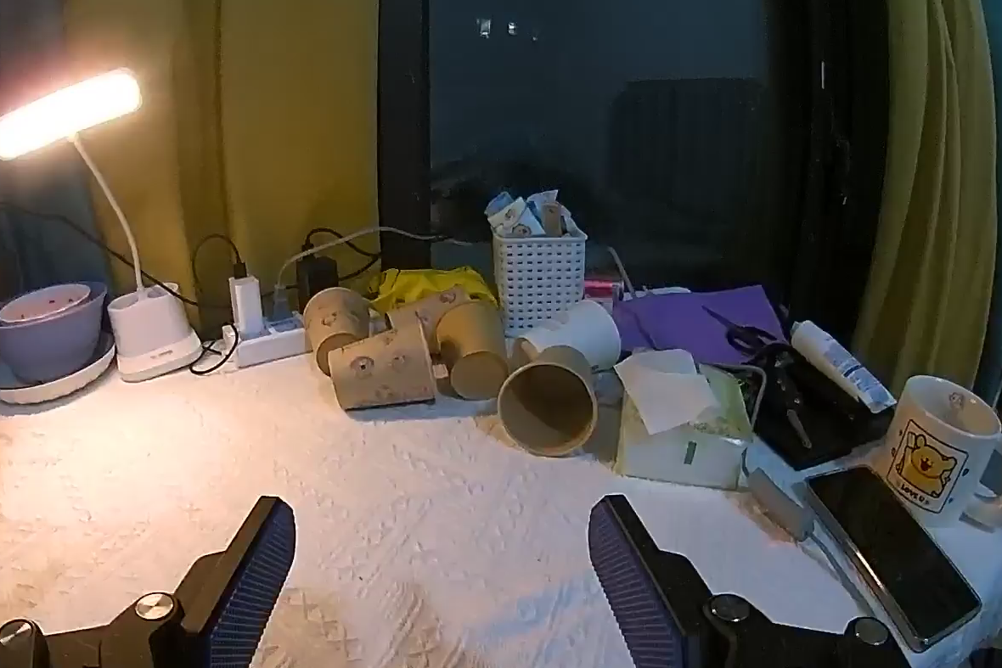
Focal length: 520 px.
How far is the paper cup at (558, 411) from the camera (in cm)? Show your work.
True size ≈ 7.5 cm
Edge pixels: (525, 365), (582, 444)
Size in pixels = √((582 − 525)² + (444 − 365)²) = 97 px
Depth = focal length × true size / size in pixels = 520 × 7.5 / 97 = 40.2 cm
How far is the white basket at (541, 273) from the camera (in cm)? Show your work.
True size ≈ 9.9 cm
Edge pixels: (496, 285), (583, 281)
Size in pixels = √((583 − 496)² + (285 − 281)²) = 87 px
Depth = focal length × true size / size in pixels = 520 × 9.9 / 87 = 59.2 cm
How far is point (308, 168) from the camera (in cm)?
55.1
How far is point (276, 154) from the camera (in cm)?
53.2
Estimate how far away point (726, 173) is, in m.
0.86
